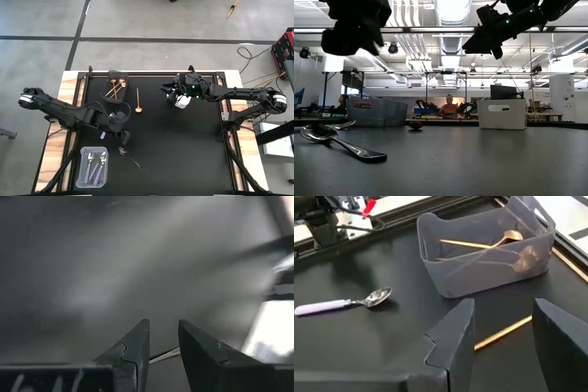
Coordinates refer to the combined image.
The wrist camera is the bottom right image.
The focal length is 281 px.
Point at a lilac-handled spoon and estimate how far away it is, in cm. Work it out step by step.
Location: (343, 303)
Opposite edges: (294, 315), (389, 295)
Span in pixels = sqrt((389 - 294)^2 + (315 - 295)^2) = 97 px
Real span ≈ 15.9 cm
Depth = focal length * real span / span in pixels = 281 * 15.9 / 97 = 46.1 cm
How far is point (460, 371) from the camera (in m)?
0.072
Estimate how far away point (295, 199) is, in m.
0.468
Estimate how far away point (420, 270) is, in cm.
48.8
